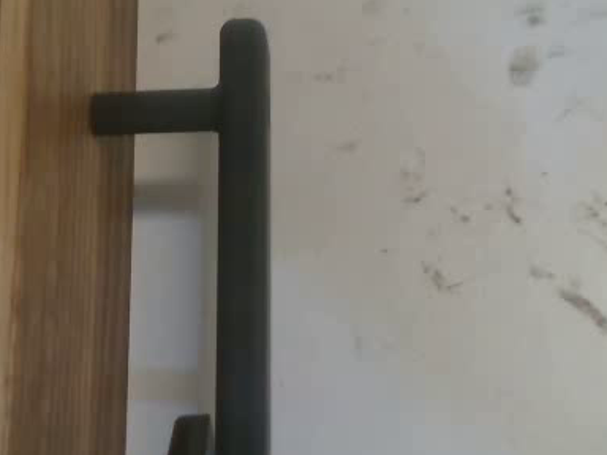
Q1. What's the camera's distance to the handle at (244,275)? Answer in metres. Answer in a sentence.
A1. In camera coordinates, the handle at (244,275) has a depth of 0.285 m.

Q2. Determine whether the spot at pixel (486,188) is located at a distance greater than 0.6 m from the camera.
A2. No.

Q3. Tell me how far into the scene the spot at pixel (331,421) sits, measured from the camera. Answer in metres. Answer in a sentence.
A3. The distance between the lens and the spot at pixel (331,421) is 0.332 m.

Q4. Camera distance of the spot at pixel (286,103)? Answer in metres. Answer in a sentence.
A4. The range from the camera to the spot at pixel (286,103) is 0.363 m.

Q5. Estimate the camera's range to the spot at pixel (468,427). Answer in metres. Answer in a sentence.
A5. From the viewpoint of this photo, the spot at pixel (468,427) is 0.327 m away.

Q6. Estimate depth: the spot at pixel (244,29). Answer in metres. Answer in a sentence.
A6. As far as I can tell, the spot at pixel (244,29) is 0.305 m from the camera.

